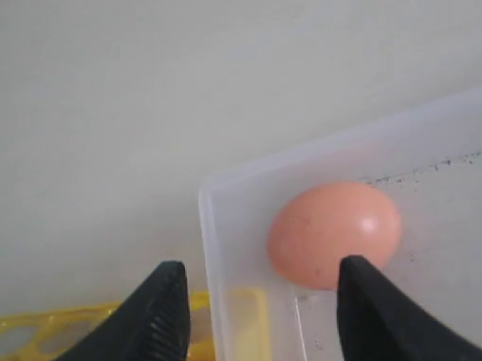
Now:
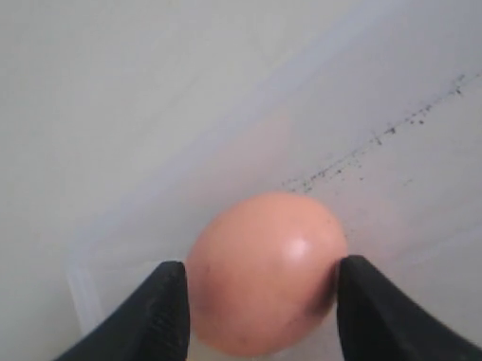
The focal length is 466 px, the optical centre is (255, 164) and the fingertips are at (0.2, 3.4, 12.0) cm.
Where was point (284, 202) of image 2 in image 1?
[358, 192]
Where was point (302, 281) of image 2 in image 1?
[366, 247]
